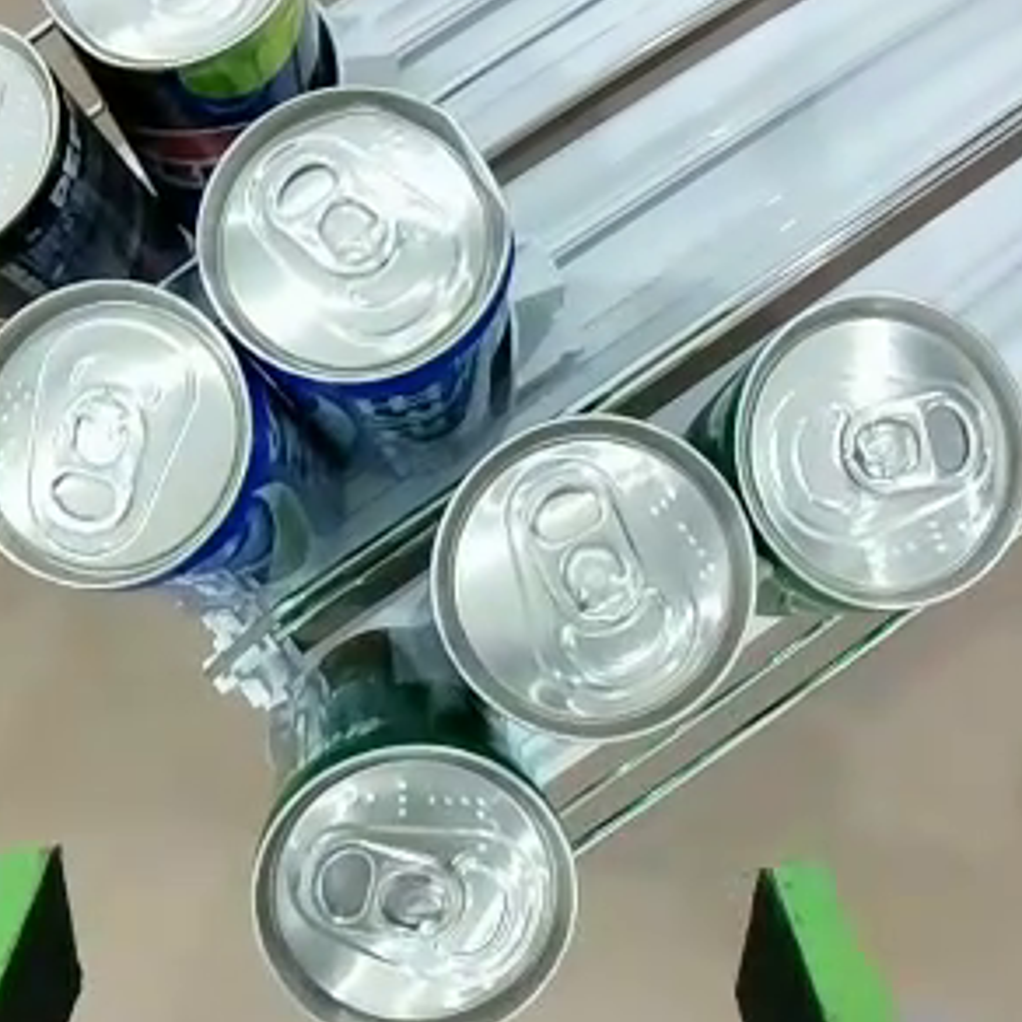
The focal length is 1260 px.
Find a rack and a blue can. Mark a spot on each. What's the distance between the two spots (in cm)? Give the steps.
Rack: at (834, 29), depth ≈ 33.3 cm
Blue can: at (355, 239), depth ≈ 20.2 cm
Offset in the image plane ≈ 17.0 cm
Depth offset = 33.3 - 20.2 = 13.1 cm
Distance = √(offset in the image plane² + depth offset²) = √(17.0² + 13.1²) = 21.5 cm
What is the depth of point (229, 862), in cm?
33.8
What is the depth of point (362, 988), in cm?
19.1
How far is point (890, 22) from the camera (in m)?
0.332
